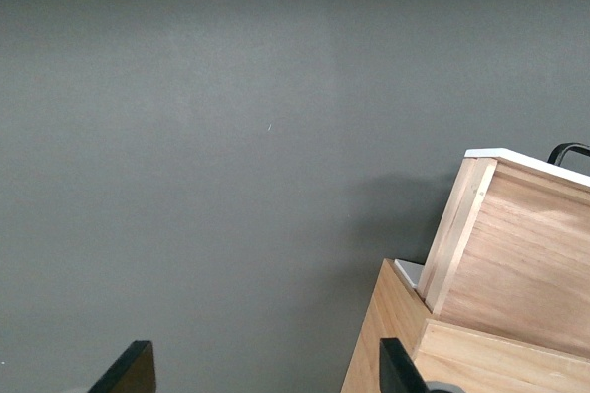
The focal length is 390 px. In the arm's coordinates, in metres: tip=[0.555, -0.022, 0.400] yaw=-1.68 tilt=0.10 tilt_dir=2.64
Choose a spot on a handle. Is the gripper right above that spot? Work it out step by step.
Handle: at (583, 149)
Where the gripper would land: (296, 211)
Offset right in the image ≈ 0.303 m
Offset up in the image ≈ 0.086 m
Image right, in the arm's axes = (cos(yaw), sin(yaw)) = (cos(-1.68), sin(-1.68)) = (-0.109, -0.994)
Image up, in the arm's axes = (-sin(yaw), cos(yaw)) = (0.994, -0.109)
Move = offset right * image right + offset up * image up = 0.303 * (-0.109, -0.994) + 0.086 * (0.994, -0.109) = (0.052, -0.311) m
Goal = tip + move = (0.555, -0.022) + (0.052, -0.311) = (0.607, -0.333) m
Length of the move = sqrt(0.052^2 + (-0.311)^2) = 0.315 m
Lined up (within 0.02 m)? 0.315 >= 0.02, so no
